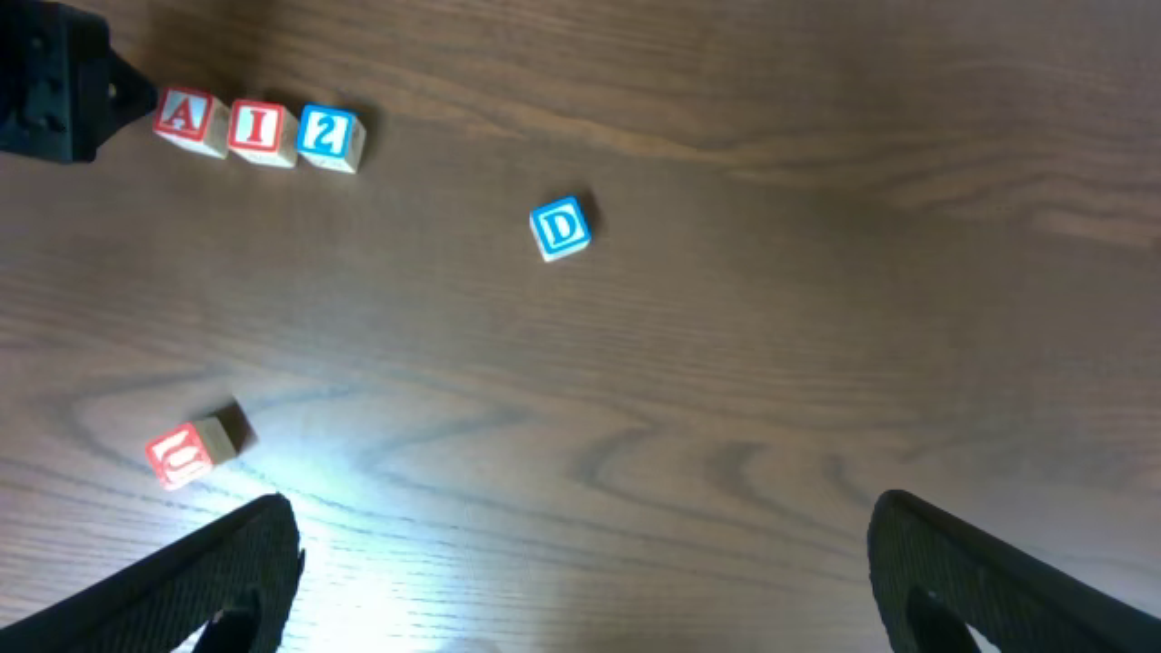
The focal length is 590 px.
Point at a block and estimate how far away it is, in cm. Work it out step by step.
Pixel: (332, 135)
Edges: (325, 168), (337, 109)
Apparent span = sqrt((337 - 325)^2 + (168 - 109)^2) = 60 px
Actual span ≈ 3.6 cm
Distance = focal length * actual span / apparent span = 590 * 3.6 / 60 = 35.4 cm
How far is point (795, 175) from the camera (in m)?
0.410
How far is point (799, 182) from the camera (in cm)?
41.0
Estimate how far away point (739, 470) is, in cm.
39.7
